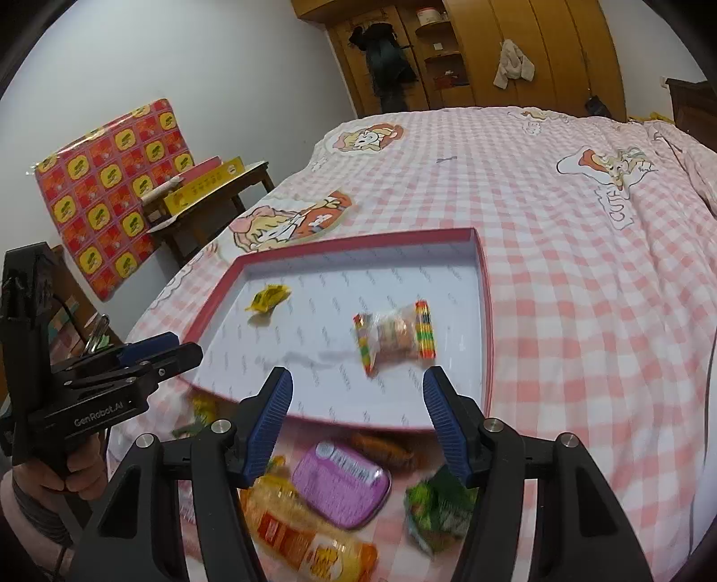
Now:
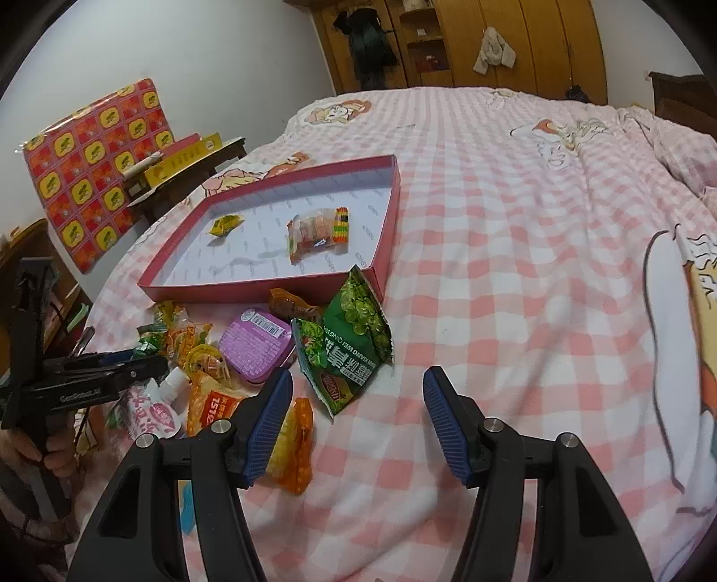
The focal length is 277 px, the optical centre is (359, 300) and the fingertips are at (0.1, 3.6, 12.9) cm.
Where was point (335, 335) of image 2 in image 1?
[451, 506]
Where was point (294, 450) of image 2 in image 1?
out of view
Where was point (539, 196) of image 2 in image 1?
[618, 277]
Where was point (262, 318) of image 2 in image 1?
[345, 456]
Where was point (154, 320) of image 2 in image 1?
[195, 419]
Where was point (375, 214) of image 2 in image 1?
[458, 307]
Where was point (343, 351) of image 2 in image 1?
[456, 516]
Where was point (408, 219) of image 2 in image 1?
[496, 318]
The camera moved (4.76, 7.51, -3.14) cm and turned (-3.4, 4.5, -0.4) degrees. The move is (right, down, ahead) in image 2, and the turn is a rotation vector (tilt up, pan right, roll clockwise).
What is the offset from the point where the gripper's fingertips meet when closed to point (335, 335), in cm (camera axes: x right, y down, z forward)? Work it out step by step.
Same point in image 1: (451, 506)
Lens distortion: too large to triangulate
Depth by eye: about 14.0 cm
Right of the camera = (x - centre x) * depth / focal length = (335 - 359) * 14.0 / 277 = -1.2 cm
Down from the camera = (y - centre y) * depth / focal length = (335 - 300) * 14.0 / 277 = 1.8 cm
Offset = (right, down, depth) - fingertips = (-1.2, 1.8, 14.0) - (0.1, 3.6, 12.9) = (-1.3, -1.8, 1.1) cm
Would the fingertips close on that exact spot? no
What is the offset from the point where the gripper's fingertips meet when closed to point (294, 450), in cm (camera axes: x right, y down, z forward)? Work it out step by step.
Same point in image 1: out of view, so can't triangulate
Depth by eye: about 12.3 cm
Right of the camera: about -3.3 cm
Down from the camera: about 7.6 cm
Offset = (right, down, depth) - fingertips = (-3.3, 7.6, 12.3) - (0.1, 3.6, 12.9) = (-3.4, 4.0, -0.6) cm
Would the fingertips close on that exact spot? no
